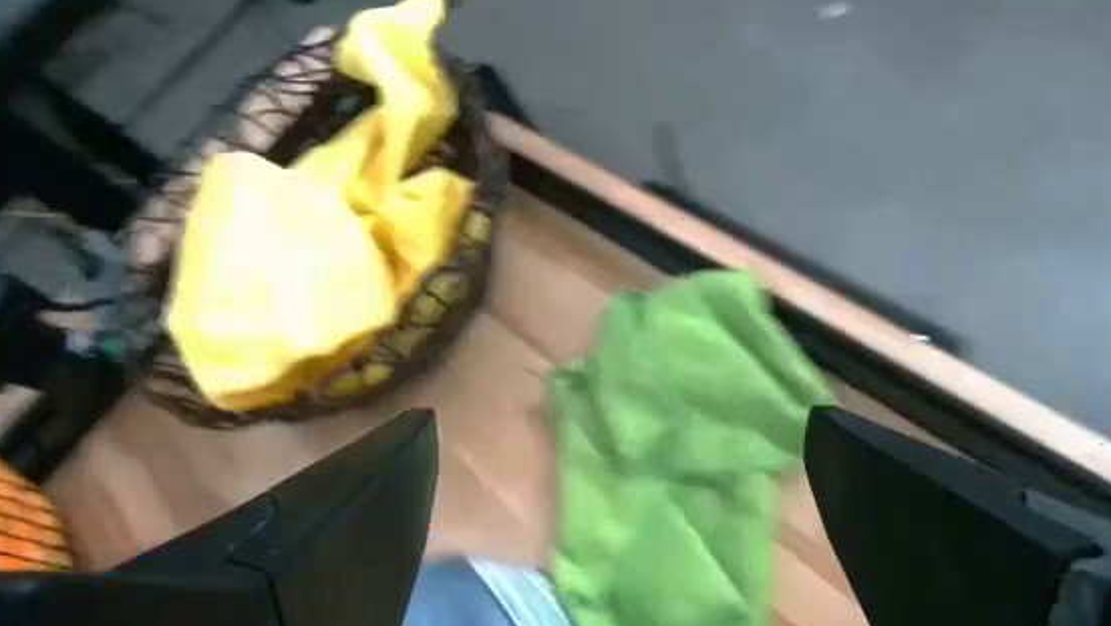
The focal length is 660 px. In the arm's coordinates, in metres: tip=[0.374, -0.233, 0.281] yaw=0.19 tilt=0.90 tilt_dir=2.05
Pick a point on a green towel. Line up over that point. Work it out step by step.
Green towel: at (687, 363)
Spot straight below the gripper: (774, 599)
Error right in the picture ~ -0.029 m
Error up in the picture ~ 0.125 m
Picture right, in the arm's axes = (cos(yaw), sin(yaw)) = (cos(0.19), sin(0.19)) = (0.982, 0.189)
Picture up, in the arm's axes = (-sin(yaw), cos(yaw)) = (-0.189, 0.982)
Move = error right * picture right + error up * picture up = -0.029 * (0.982, 0.189) + 0.125 * (-0.189, 0.982) = (-0.052, 0.117) m
Target = tip + move = (0.374, -0.233) + (-0.052, 0.117) = (0.322, -0.116) m
Distance to move = sqrt((-0.052)**2 + 0.117**2) = 0.128 m
Lined up before the move (within 0.02 m)? 0.128 >= 0.02, so no
